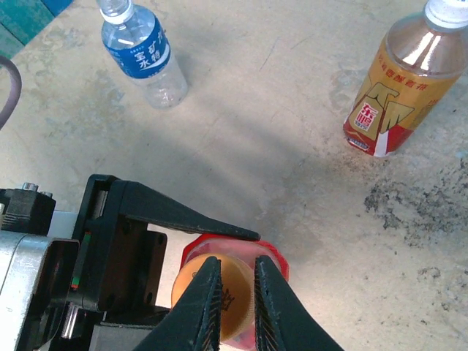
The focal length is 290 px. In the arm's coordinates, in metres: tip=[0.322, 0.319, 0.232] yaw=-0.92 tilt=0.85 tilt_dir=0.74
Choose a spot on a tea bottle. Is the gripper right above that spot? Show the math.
Tea bottle: at (401, 88)
Going straight down, the gripper lands at: (240, 271)
Gap right in the image: about 0.121 m
Gap up in the image: about 0.141 m
Image right, in the arm's axes = (cos(yaw), sin(yaw)) = (cos(-0.92), sin(-0.92)) = (0.606, -0.796)
Image up, in the arm's axes = (-sin(yaw), cos(yaw)) = (0.796, 0.606)
Move = gap right * image right + gap up * image up = 0.121 * (0.606, -0.796) + 0.141 * (0.796, 0.606) = (0.186, -0.011) m
Target = tip + move = (0.322, 0.319) + (0.186, -0.011) = (0.508, 0.308) m
Distance to move = sqrt(0.186^2 + (-0.011)^2) = 0.186 m
Lined up (within 0.02 m)? 0.186 >= 0.02, so no
